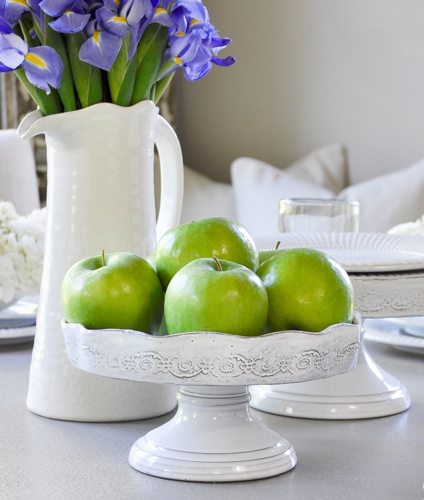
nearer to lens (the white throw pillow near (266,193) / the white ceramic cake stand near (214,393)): The white ceramic cake stand.
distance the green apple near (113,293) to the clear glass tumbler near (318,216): 501 mm.
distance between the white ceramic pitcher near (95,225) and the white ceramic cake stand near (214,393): 201 mm.
